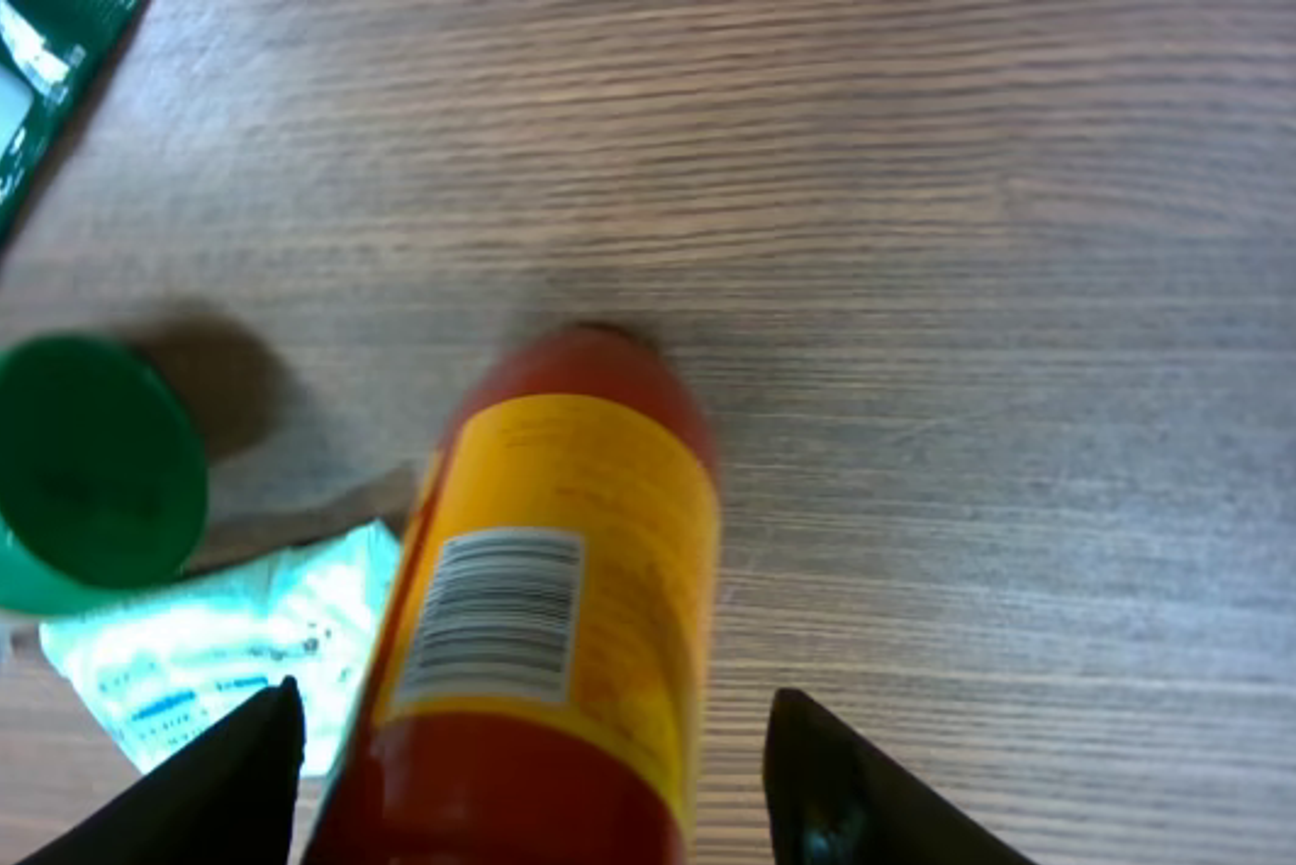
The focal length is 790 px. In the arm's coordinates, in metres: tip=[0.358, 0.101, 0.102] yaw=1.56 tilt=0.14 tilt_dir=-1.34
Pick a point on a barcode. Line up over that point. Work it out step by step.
Barcode: at (500, 607)
Where the gripper would land: (531, 726)
Error right in the picture ≈ -0.006 m
Error up in the picture ≈ 0.006 m
Picture right, in the arm's axes = (cos(yaw), sin(yaw)) = (cos(1.56), sin(1.56)) = (0.011, 1.000)
Picture up, in the arm's axes = (-sin(yaw), cos(yaw)) = (-1.000, 0.011)
Move = error right × picture right + error up × picture up = -0.006 × (0.011, 1.000) + 0.006 × (-1.000, 0.011) = (-0.006, -0.006) m
Target = tip + move = (0.358, 0.101) + (-0.006, -0.006) = (0.352, 0.095) m
Length of the move = √((-0.006)² + (-0.006)²) = 0.008 m
Lined up already (within 0.02 m)? 0.008 < 0.02, so yes
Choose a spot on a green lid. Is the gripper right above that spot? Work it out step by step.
Green lid: at (49, 459)
Where the gripper would land: (531, 726)
Error right in the picture ≈ -0.117 m
Error up in the picture ≈ -0.007 m (measured in the arm's xy plane; from this camera angle, the point appears above the landing spot)
Picture right, in the arm's axes = (cos(yaw), sin(yaw)) = (cos(1.56), sin(1.56)) = (0.011, 1.000)
Picture up, in the arm's axes = (-sin(yaw), cos(yaw)) = (-1.000, 0.011)
Move = error right × picture right + error up × picture up = -0.117 × (0.011, 1.000) + (-0.007) × (-1.000, 0.011) = (0.006, -0.117) m
Target = tip + move = (0.358, 0.101) + (0.006, -0.117) = (0.364, -0.016) m
Length of the move = √(0.006² + (-0.117)²) = 0.117 m
Lined up (within 0.02 m)? 0.117 ≥ 0.02, so no
